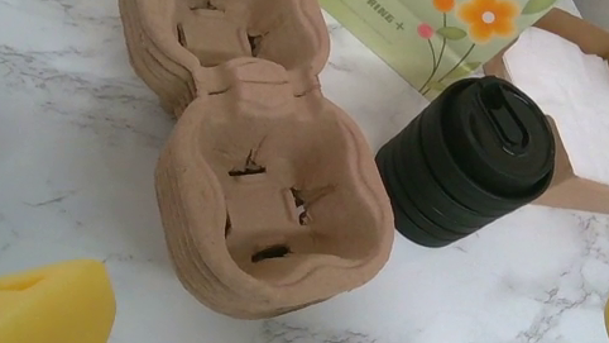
- To push the brown pulp cup carrier toward the black lid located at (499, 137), which side of the brown pulp cup carrier does my hand go on, left or right, from the camera's view?
(A) right (B) left
- B
- To make the black lid's bounding box enclose the brown pulp cup carrier as well, do you extend it on the left or right side?
(A) left (B) right
- A
